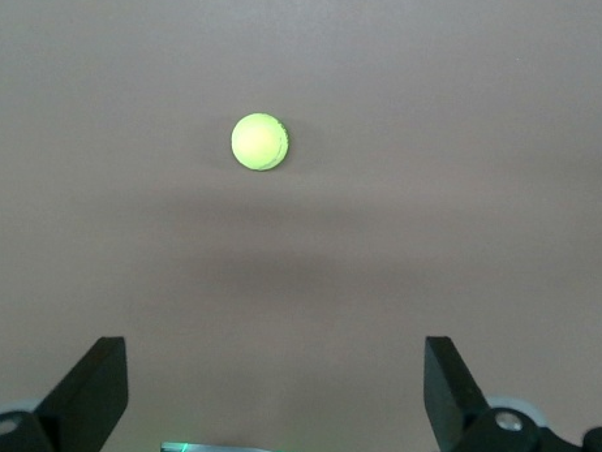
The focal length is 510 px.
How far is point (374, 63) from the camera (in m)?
0.601
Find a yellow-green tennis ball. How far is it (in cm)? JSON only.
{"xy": [259, 136], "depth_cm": 56.4}
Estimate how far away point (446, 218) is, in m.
0.631
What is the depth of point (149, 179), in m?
0.623
